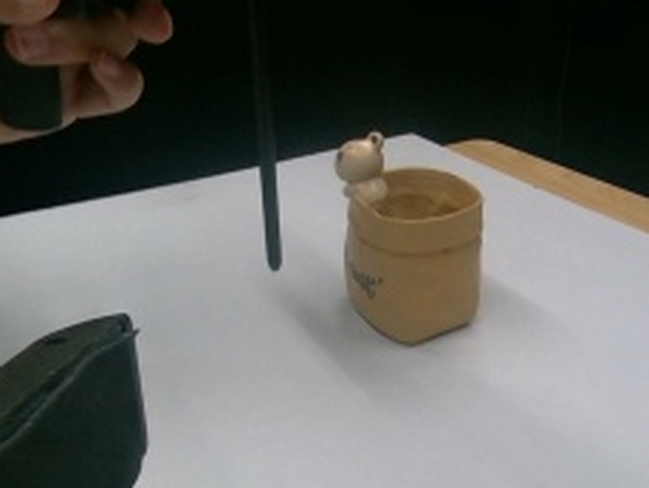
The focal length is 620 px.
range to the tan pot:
30.8 centimeters
